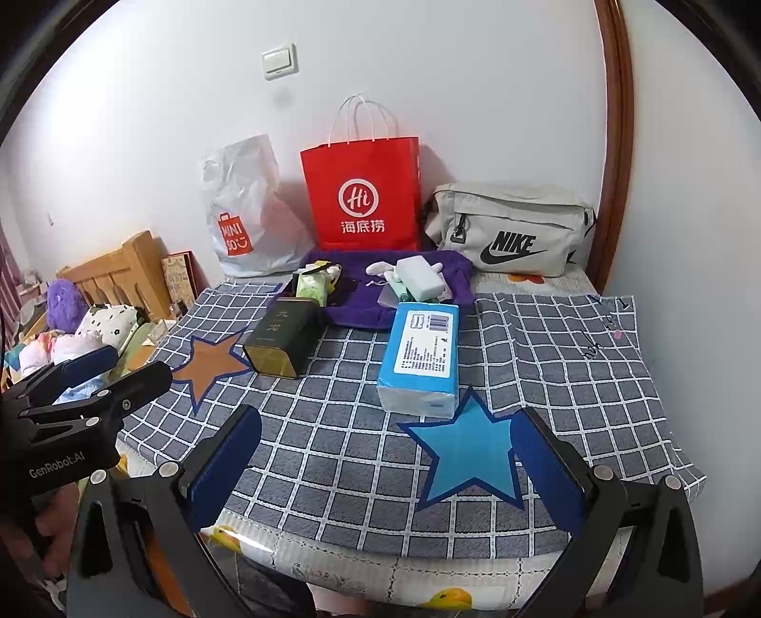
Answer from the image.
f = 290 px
**Does the white sponge block seen at column 416, row 273 surpass 10 cm in width?**
no

**Does the blue tissue pack seen at column 418, row 381 surpass 20 cm in width?**
no

**The white sponge block seen at column 416, row 273 — depth?**
48.4 cm

**What depth does the camera see the purple towel seen at column 360, row 312 at?**
45.7 cm

**Tell me the distance from the viewpoint to the blue star seen at column 469, row 449.**
29.9 cm

